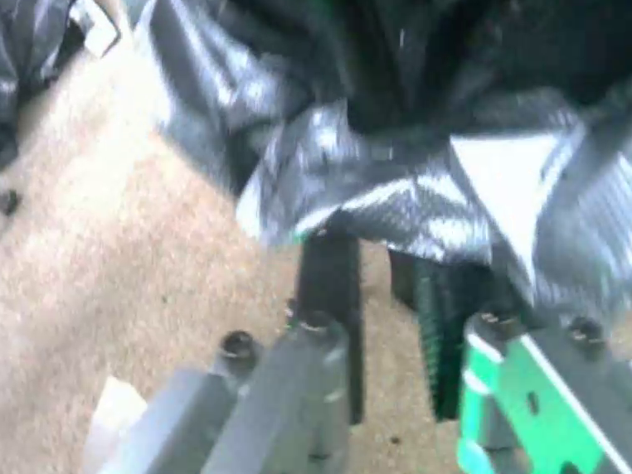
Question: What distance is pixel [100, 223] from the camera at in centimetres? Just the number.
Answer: 61.9

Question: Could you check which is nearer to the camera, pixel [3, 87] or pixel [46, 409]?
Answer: pixel [46, 409]

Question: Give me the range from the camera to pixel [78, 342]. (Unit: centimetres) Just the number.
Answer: 54.3

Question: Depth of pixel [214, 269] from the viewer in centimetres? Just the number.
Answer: 51.8

